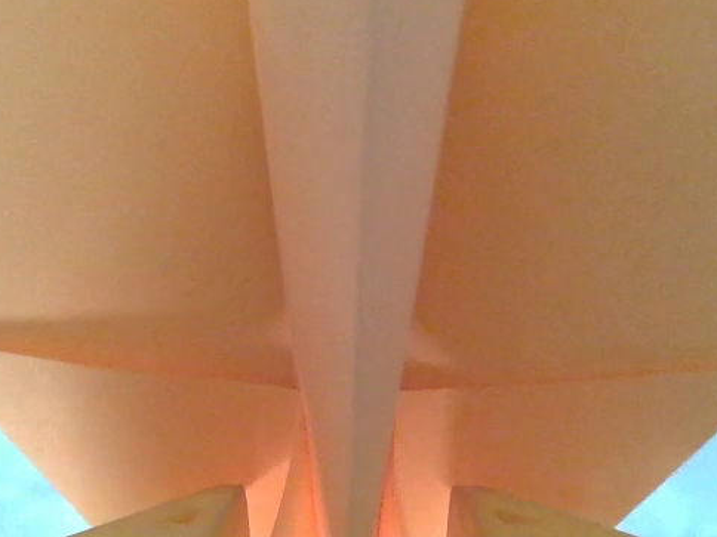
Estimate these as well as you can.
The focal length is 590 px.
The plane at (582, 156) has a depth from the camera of 75 millimeters.
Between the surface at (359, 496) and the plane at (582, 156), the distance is 52 millimeters.
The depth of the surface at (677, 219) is 75 millimeters.
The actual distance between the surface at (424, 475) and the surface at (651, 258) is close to 43 millimeters.
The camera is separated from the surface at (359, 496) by 72 millimeters.
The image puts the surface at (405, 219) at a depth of 72 millimeters.
